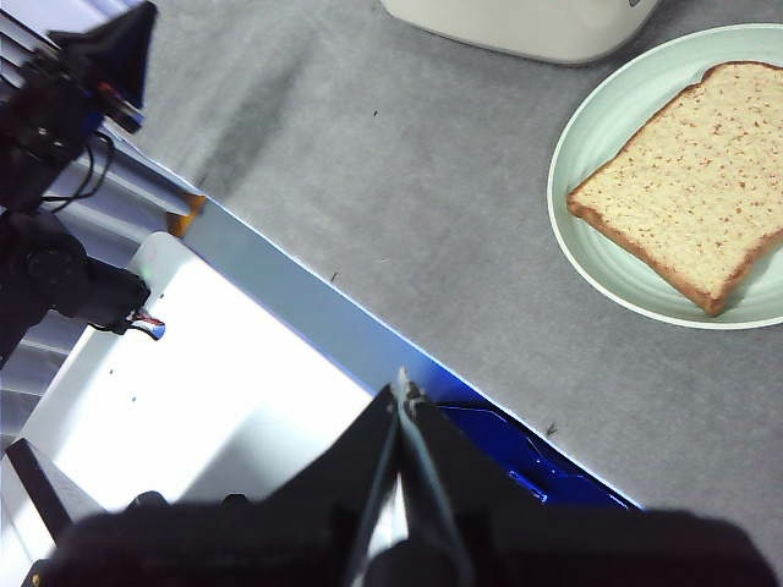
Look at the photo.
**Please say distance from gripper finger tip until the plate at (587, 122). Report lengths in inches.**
approximately 12.3 in

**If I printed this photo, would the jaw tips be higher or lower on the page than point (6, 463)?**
higher

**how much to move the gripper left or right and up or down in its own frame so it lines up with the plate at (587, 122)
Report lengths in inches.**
5.1 in right / 1.7 in up

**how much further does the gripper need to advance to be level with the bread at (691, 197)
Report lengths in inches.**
approximately 8.4 in

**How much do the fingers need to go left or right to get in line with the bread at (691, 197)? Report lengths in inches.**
6.9 in right

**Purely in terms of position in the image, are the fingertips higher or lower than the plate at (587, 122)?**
lower

